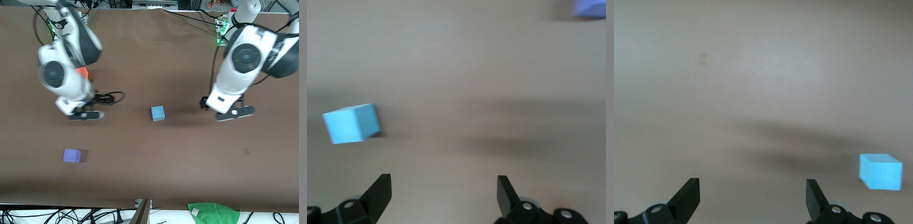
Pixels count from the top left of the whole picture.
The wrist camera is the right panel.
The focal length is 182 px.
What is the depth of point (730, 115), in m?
0.46
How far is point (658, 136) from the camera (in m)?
0.49
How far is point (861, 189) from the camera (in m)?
0.44
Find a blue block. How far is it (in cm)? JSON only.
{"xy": [880, 172], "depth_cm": 38.6}
